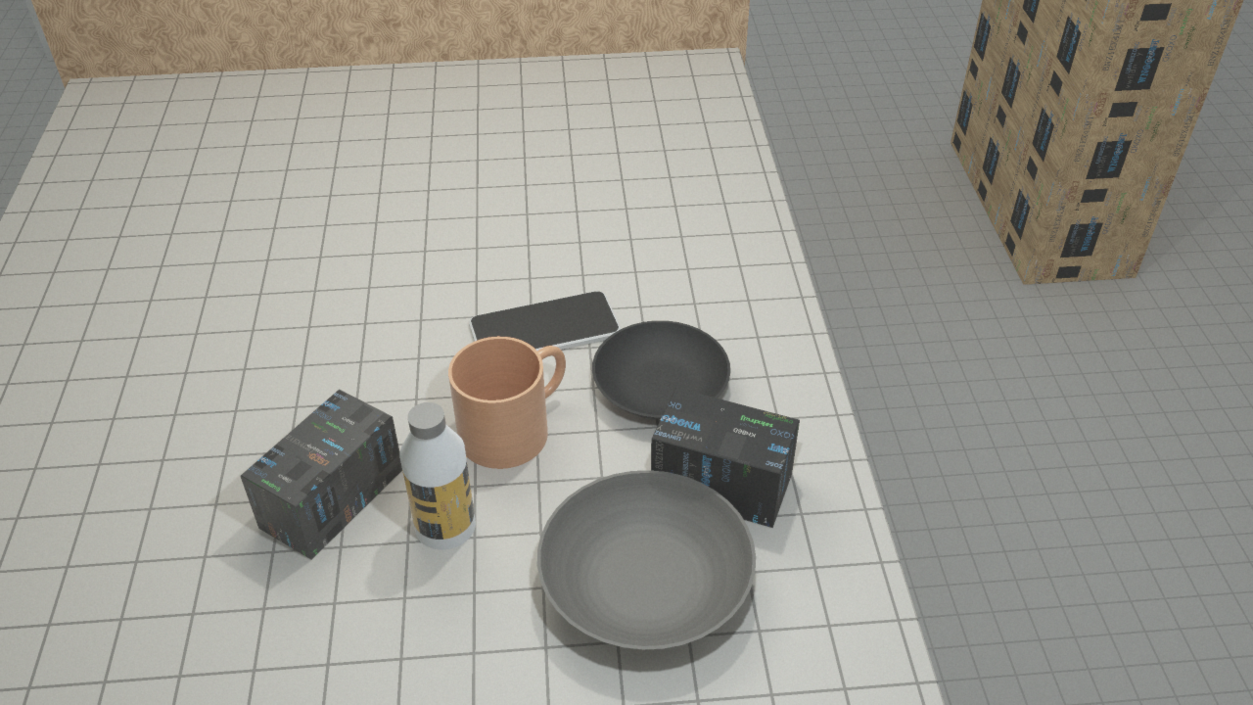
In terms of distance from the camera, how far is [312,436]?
1.041 metres

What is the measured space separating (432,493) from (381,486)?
4.65 inches

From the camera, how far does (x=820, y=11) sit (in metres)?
3.396

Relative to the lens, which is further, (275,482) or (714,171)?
(714,171)

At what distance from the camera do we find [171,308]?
1278 millimetres

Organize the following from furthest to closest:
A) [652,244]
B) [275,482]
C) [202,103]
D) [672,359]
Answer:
[202,103] > [652,244] > [672,359] > [275,482]

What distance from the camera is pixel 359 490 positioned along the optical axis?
1.059 metres

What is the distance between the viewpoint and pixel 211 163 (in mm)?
1480

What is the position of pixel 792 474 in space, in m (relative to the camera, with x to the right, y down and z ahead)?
(0.157, 0.115, 1.105)

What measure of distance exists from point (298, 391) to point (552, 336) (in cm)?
26.6

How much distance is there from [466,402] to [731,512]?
0.258 meters

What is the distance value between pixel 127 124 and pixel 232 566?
77.4 cm

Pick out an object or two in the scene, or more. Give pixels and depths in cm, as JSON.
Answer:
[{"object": "mug", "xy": [506, 420], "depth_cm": 106.7}]

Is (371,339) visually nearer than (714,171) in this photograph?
Yes

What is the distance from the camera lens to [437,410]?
38.02 inches

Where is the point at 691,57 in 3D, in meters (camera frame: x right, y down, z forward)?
(0.093, -0.421, 1.667)

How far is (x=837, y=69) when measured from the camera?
10.370 ft

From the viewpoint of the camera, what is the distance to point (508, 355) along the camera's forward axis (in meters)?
1.124
